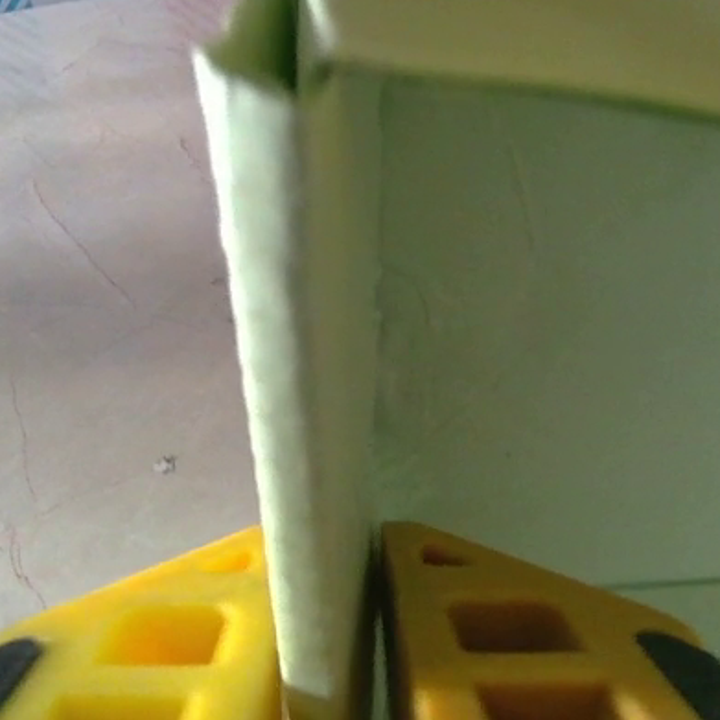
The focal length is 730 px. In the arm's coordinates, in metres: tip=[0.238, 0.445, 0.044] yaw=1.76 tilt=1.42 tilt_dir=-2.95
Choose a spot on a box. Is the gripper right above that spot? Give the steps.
Box: at (291, 393)
Spot straight below the gripper: (338, 557)
Error right in the picture: about -0.002 m
Error up in the picture: about -0.019 m (as if seen from straight overhead; perspective puts the point's pixel above the landing spot)
Picture right, in the arm's axes = (cos(yaw), sin(yaw)) = (cos(1.76), sin(1.76)) = (-0.188, 0.982)
Picture up, in the arm's axes = (-sin(yaw), cos(yaw)) = (-0.982, -0.188)
Move = error right * picture right + error up * picture up = -0.002 * (-0.188, 0.982) + (-0.019) * (-0.982, -0.188) = (0.019, 0.002) m
New position = tip + move = (0.238, 0.445) + (0.019, 0.002) = (0.257, 0.447) m
Length of the move = sqrt(0.019^2 + 0.002^2) = 0.019 m
Lined up (within 0.02 m)? 0.019 < 0.02, so yes
